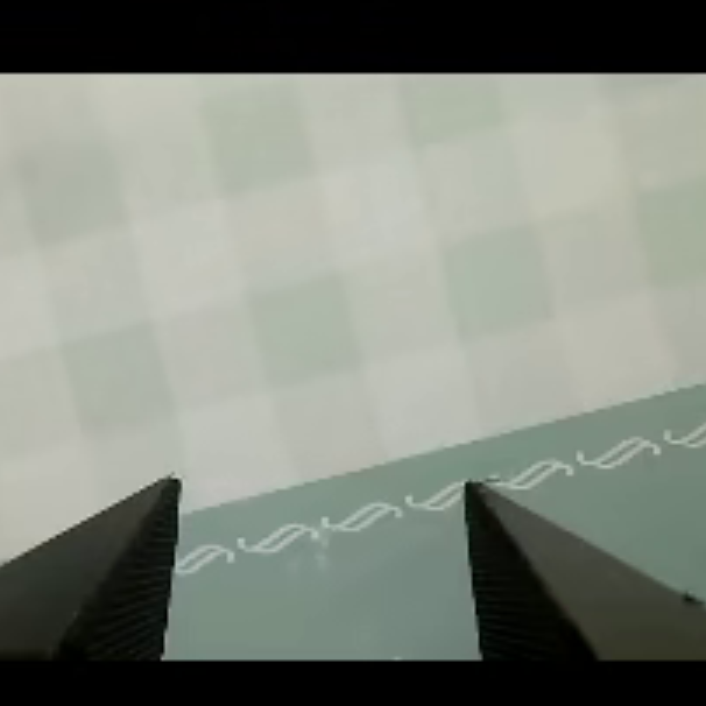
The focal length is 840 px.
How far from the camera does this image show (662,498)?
1.069ft

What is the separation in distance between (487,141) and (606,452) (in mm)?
129

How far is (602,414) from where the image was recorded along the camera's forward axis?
12.88 inches

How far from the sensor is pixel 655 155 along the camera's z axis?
33.0cm

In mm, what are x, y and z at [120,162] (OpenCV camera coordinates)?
(-92, -75, 332)

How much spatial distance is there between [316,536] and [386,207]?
0.431 feet

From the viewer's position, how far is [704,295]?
32.8 centimetres

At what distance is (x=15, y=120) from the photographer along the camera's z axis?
0.333 metres

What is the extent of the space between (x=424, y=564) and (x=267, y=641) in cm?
6.9

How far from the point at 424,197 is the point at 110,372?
0.463 ft

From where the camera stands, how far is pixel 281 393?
32.8cm

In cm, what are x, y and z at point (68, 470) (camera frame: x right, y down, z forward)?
(-11.3, 4.6, 32.8)

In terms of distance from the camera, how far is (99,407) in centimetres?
32.9

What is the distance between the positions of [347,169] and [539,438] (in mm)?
129

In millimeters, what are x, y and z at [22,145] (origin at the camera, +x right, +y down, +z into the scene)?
(-131, -83, 333)

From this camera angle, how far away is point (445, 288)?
1.080 feet

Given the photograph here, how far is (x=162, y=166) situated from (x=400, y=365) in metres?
0.122

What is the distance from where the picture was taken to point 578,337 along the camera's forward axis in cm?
32.8
